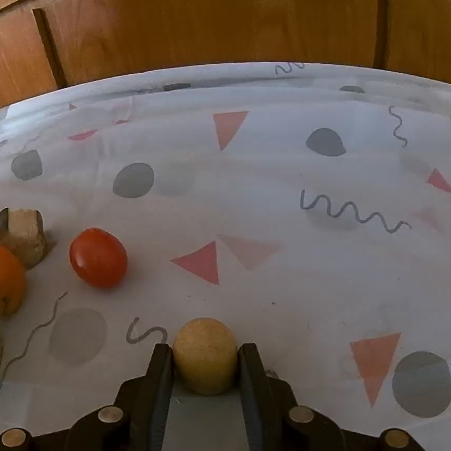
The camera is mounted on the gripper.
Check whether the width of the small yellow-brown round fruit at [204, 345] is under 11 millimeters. no
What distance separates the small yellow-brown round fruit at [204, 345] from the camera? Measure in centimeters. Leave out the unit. 11.0
